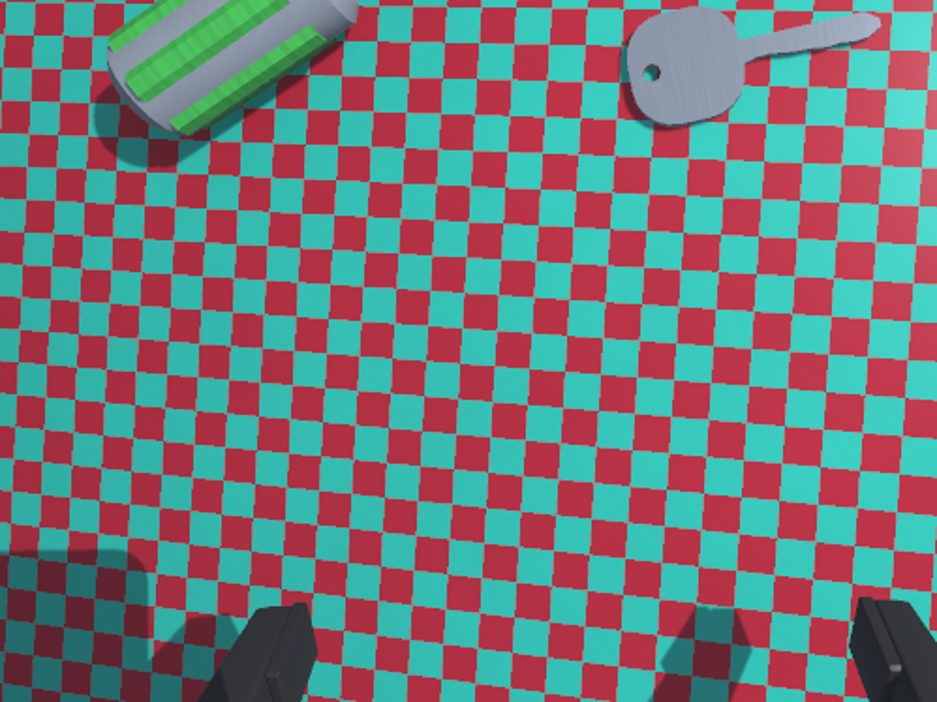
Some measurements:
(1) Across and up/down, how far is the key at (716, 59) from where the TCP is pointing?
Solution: Go 3.0 cm right and 8.5 cm up.
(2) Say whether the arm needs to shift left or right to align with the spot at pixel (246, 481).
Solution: left
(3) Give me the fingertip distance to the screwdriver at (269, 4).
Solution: Around 14.0 cm to the screwdriver at (269, 4).
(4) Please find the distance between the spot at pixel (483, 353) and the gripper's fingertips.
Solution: Roughly 6.9 cm.
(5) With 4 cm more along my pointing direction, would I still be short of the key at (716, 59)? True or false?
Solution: True
